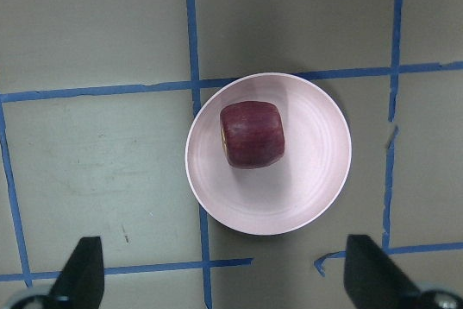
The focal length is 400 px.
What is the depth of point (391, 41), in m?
0.474
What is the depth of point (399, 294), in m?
0.107
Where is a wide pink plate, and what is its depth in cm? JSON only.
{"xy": [276, 198], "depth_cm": 51.0}
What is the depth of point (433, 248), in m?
0.537
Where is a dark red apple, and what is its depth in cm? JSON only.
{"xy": [253, 138], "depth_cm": 41.5}
